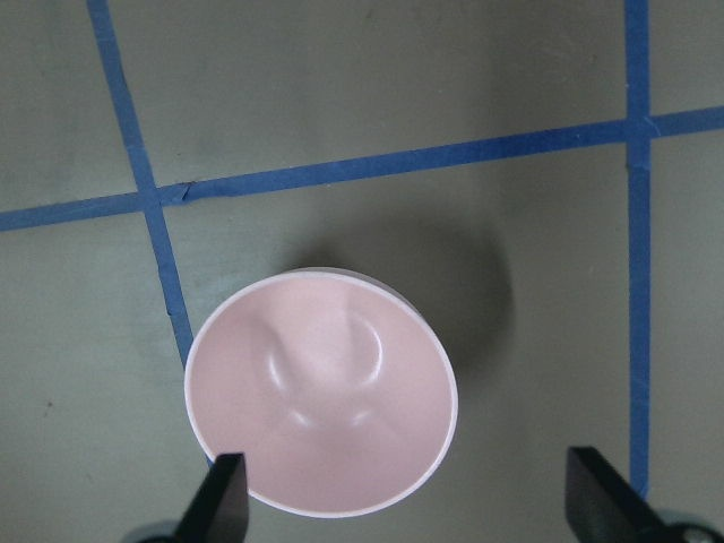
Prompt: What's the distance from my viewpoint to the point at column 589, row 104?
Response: 232 mm.

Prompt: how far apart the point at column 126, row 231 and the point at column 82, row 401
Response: 108 mm.

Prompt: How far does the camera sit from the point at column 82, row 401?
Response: 301 mm.

